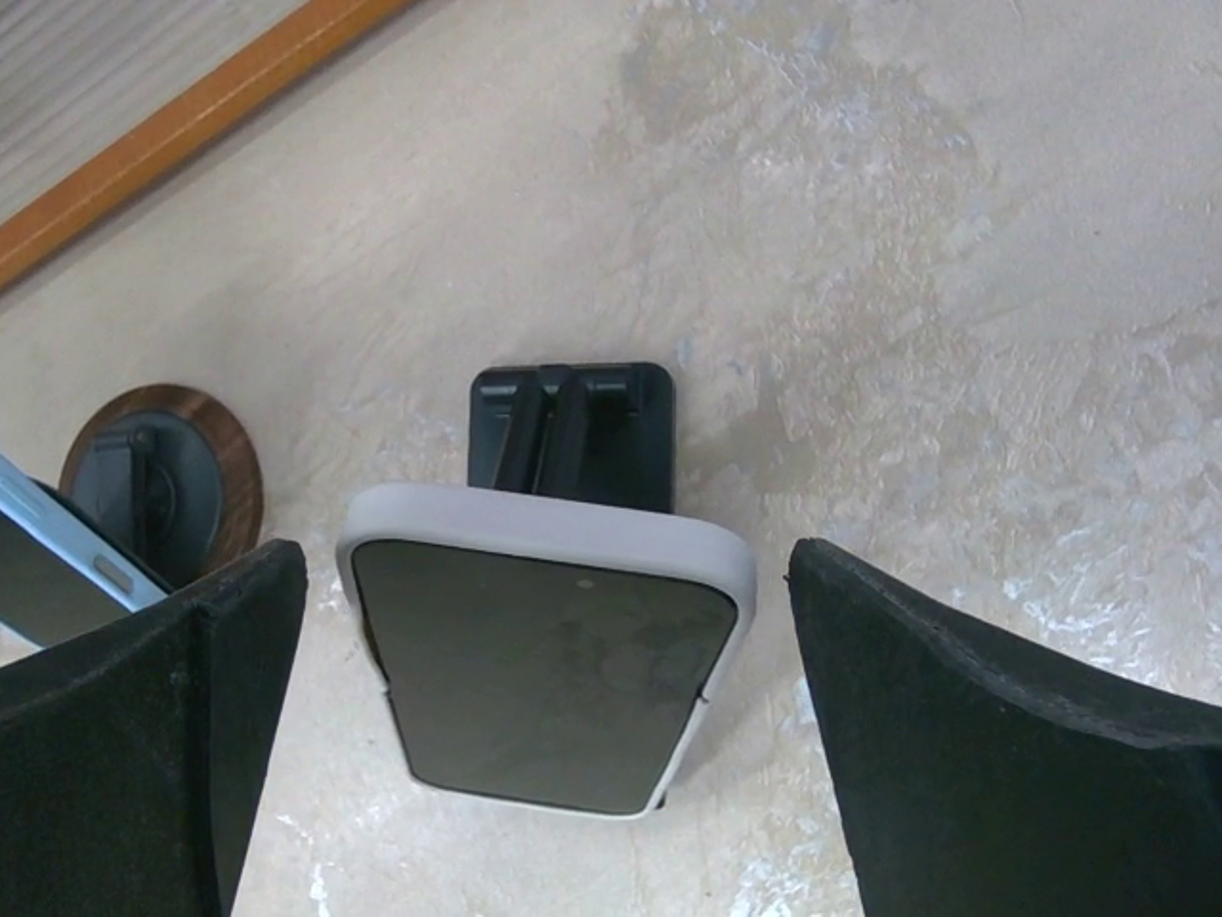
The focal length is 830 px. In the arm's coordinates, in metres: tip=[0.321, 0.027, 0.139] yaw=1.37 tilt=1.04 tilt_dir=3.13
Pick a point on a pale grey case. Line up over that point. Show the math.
Pale grey case: pixel (548, 650)
Spot straight below the gripper: (547, 556)
Gap right in the image ~ -0.005 m
Gap up in the image ~ -0.018 m
Image right, in the arm's axes = (cos(yaw), sin(yaw)) = (cos(1.37), sin(1.37)) = (0.199, 0.980)
Image up, in the arm's axes = (-sin(yaw), cos(yaw)) = (-0.980, 0.199)
Move = gap right * image right + gap up * image up = -0.005 * (0.199, 0.980) + (-0.018) * (-0.980, 0.199) = (0.017, -0.008) m
Target = tip + move = (0.321, 0.027) + (0.017, -0.008) = (0.338, 0.019) m
Length of the move = sqrt(0.017**2 + (-0.008)**2) = 0.019 m
Lined up to begin with (within 0.02 m)? 0.019 < 0.02, so yes
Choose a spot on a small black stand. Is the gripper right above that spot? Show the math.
Small black stand: pixel (573, 432)
Spot straight below the gripper: (547, 556)
Gap right in the image ~ -0.023 m, ignoring height (the point only appears right of the landing spot because of the viewpoint)
Gap up in the image ~ 0.038 m
Image right, in the arm's axes = (cos(yaw), sin(yaw)) = (cos(1.37), sin(1.37)) = (0.199, 0.980)
Image up, in the arm's axes = (-sin(yaw), cos(yaw)) = (-0.980, 0.199)
Move = gap right * image right + gap up * image up = -0.023 * (0.199, 0.980) + 0.038 * (-0.980, 0.199) = (-0.042, -0.015) m
Target = tip + move = (0.321, 0.027) + (-0.042, -0.015) = (0.279, 0.012) m
Length of the move = sqrt((-0.042)**2 + (-0.015)**2) = 0.045 m
Lined up (within 0.02 m)? 0.045 >= 0.02, so no
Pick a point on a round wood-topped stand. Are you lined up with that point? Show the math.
Round wood-topped stand: pixel (163, 472)
Spot straight below the gripper: (547, 556)
Gap right in the image ~ -0.189 m
Gap up in the image ~ 0.033 m
Image right, in the arm's axes = (cos(yaw), sin(yaw)) = (cos(1.37), sin(1.37)) = (0.199, 0.980)
Image up, in the arm's axes = (-sin(yaw), cos(yaw)) = (-0.980, 0.199)
Move = gap right * image right + gap up * image up = -0.189 * (0.199, 0.980) + 0.033 * (-0.980, 0.199) = (-0.070, -0.179) m
Target = tip + move = (0.321, 0.027) + (-0.070, -0.179) = (0.251, -0.152) m
Length of the move = sqrt((-0.070)**2 + (-0.179)**2) = 0.192 m
Lined up (within 0.02 m)? 0.192 >= 0.02, so no
